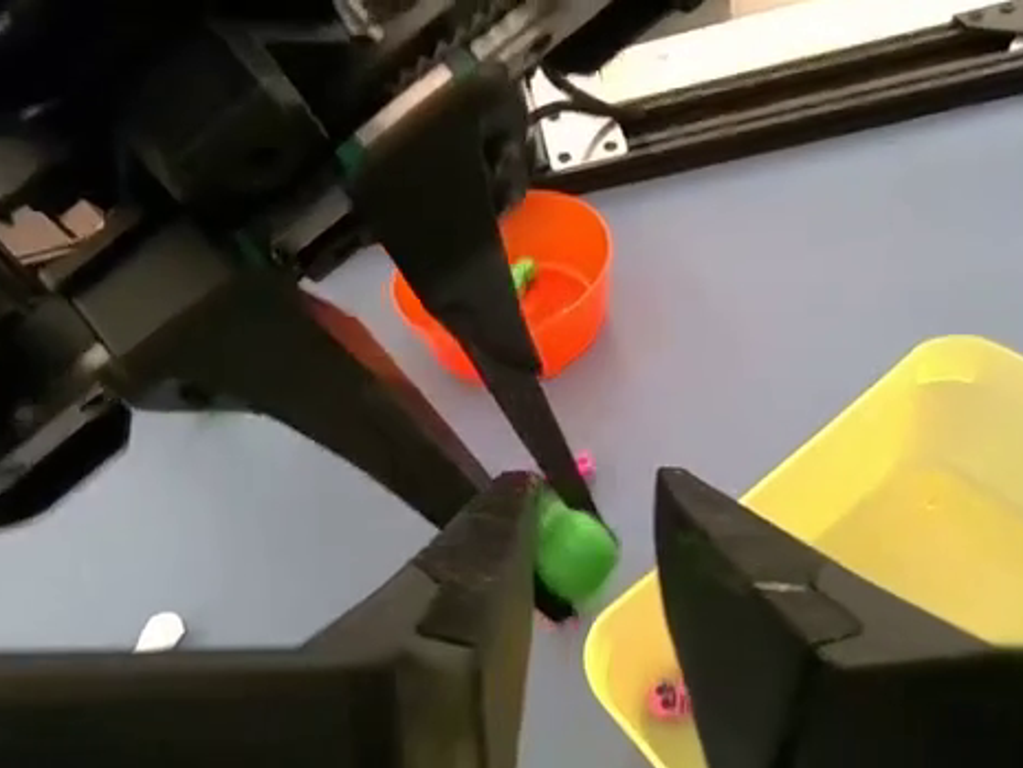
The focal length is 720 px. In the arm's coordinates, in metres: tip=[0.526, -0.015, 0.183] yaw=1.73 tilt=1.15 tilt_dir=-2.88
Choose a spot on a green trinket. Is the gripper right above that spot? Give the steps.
Green trinket: at (570, 557)
Spot straight below the gripper: (603, 562)
Error right in the picture ≈ -0.005 m
Error up in the picture ≈ 0.002 m
Picture right, in the arm's axes = (cos(yaw), sin(yaw)) = (cos(1.73), sin(1.73)) = (-0.159, 0.987)
Picture up, in the arm's axes = (-sin(yaw), cos(yaw)) = (-0.987, -0.159)
Move = error right * picture right + error up * picture up = -0.005 * (-0.159, 0.987) + 0.002 * (-0.987, -0.159) = (-0.001, -0.005) m
Goal = tip + move = (0.526, -0.015) + (-0.001, -0.005) = (0.525, -0.020) m
Length of the move = sqrt((-0.001)^2 + (-0.005)^2) = 0.005 m
Lined up (within 0.02 m)? 0.005 < 0.02, so yes
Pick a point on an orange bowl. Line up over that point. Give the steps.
Orange bowl: at (570, 331)
Spot straight below the gripper: (603, 562)
Error right in the picture ≈ -0.019 m
Error up in the picture ≈ 0.210 m
Picture right, in the arm's axes = (cos(yaw), sin(yaw)) = (cos(1.73), sin(1.73)) = (-0.159, 0.987)
Picture up, in the arm's axes = (-sin(yaw), cos(yaw)) = (-0.987, -0.159)
Move = error right * picture right + error up * picture up = -0.019 * (-0.159, 0.987) + 0.210 * (-0.987, -0.159) = (-0.204, -0.052) m
Goal = tip + move = (0.526, -0.015) + (-0.204, -0.052) = (0.322, -0.067) m
Length of the move = sqrt((-0.204)^2 + (-0.052)^2) = 0.211 m
Already lined up (within 0.02 m)? 0.211 >= 0.02, so no
